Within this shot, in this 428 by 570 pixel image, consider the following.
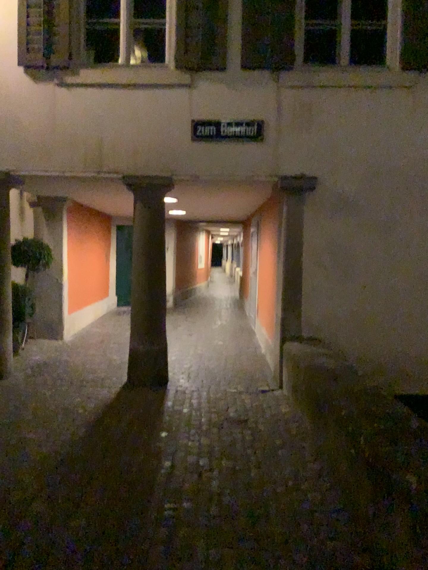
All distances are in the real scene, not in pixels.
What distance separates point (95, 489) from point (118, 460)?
409 millimetres

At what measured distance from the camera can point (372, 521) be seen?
8.02ft

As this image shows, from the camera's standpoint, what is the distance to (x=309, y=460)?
3.42 meters

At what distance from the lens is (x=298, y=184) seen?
4914 millimetres

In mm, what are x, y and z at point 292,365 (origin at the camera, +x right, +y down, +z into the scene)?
(784, 859, 4672)

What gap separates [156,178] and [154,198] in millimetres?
209

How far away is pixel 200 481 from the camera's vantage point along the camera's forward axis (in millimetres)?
3131

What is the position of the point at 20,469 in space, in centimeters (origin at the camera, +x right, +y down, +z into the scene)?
(-129, 128, 315)

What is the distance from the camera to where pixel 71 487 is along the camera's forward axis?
9.81ft

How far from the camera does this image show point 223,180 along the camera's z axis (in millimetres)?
4988

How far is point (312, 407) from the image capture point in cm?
352

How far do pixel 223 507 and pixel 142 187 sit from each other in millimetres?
3252

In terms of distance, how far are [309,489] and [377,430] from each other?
755mm

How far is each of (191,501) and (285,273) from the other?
2.68 metres

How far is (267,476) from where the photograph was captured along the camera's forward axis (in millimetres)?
3234

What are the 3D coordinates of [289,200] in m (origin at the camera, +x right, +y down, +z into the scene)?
(0.80, -0.82, 4.92)

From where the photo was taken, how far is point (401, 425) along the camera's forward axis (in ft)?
8.38
